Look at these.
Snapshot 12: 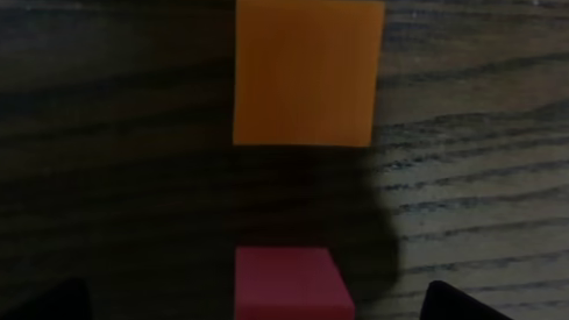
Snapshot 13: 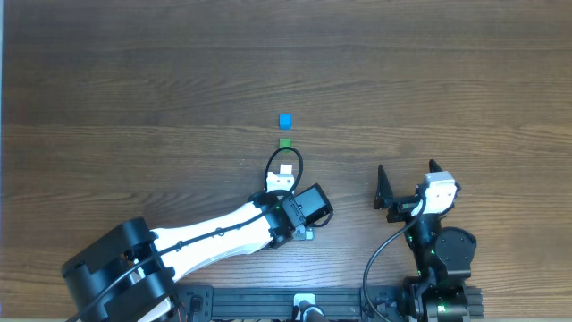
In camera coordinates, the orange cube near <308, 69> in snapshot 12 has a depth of 7cm.
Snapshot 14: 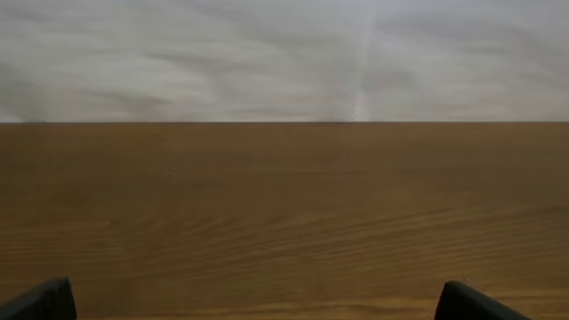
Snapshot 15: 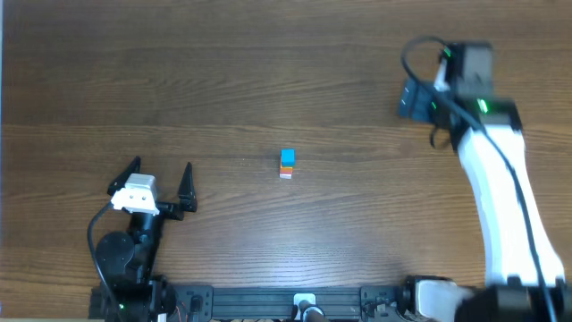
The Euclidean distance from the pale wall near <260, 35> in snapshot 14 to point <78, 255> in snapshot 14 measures 41cm.
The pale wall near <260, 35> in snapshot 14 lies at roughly 58cm from the camera.
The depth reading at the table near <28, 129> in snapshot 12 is 9cm.
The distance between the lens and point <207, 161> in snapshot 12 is 10cm.
